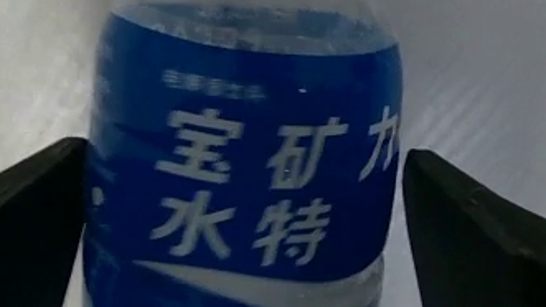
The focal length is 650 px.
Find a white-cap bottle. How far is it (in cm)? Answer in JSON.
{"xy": [243, 162], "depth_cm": 10.8}
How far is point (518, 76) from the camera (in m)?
0.167
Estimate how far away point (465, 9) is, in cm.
16.2
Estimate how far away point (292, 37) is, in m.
0.110
